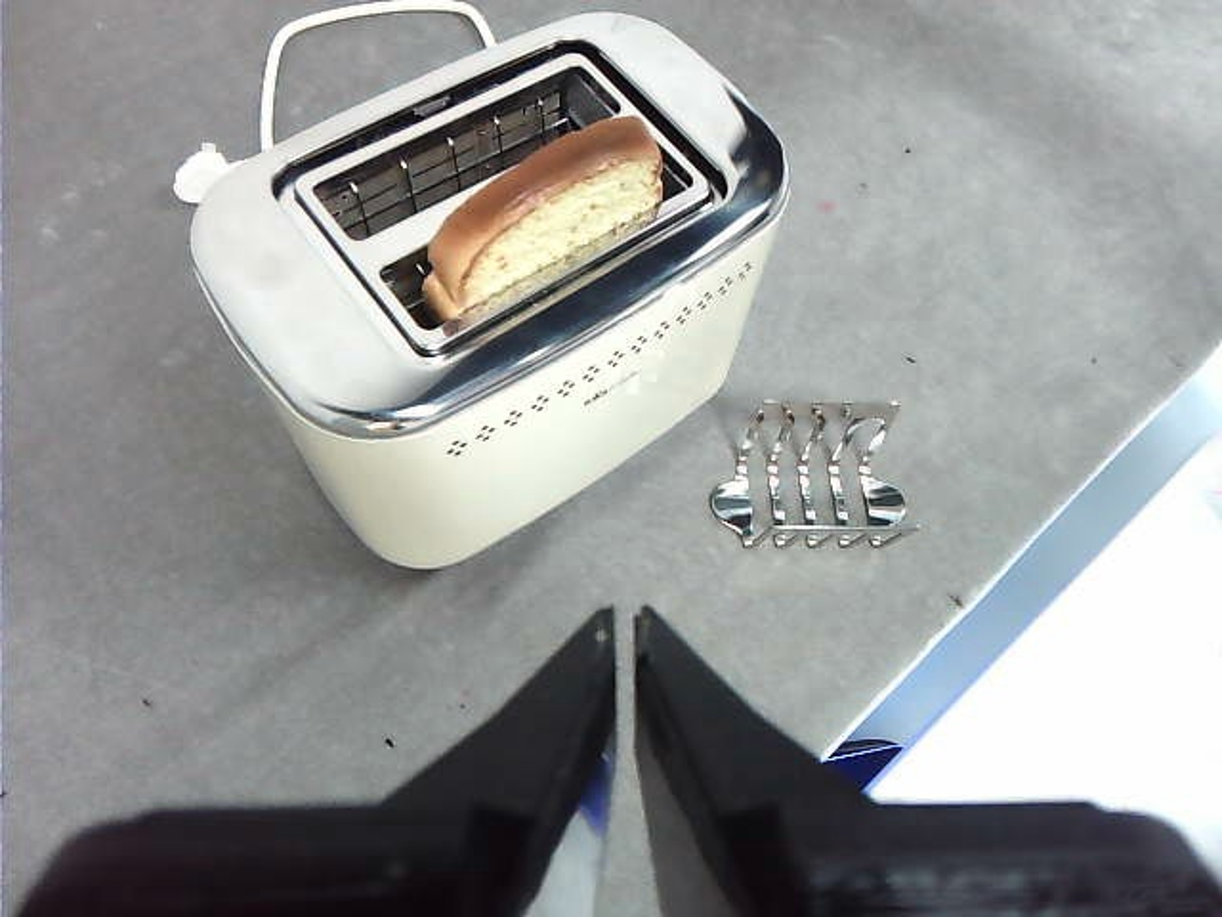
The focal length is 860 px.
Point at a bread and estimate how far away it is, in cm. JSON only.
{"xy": [583, 190], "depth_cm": 32.3}
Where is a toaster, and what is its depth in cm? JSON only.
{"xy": [443, 434], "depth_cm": 33.7}
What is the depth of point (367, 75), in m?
0.637
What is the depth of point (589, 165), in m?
0.320
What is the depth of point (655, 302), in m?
0.365
